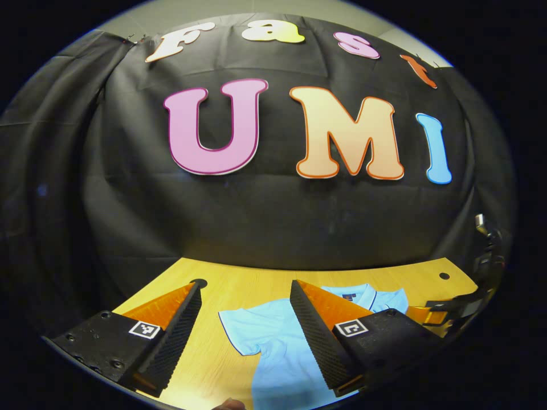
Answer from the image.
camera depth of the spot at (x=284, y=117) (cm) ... 41.6
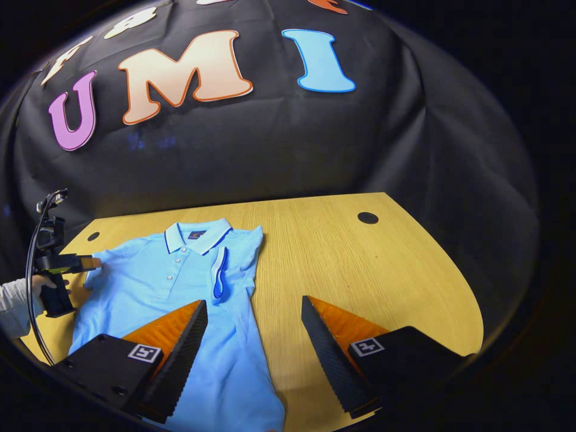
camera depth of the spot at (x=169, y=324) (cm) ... 8.2
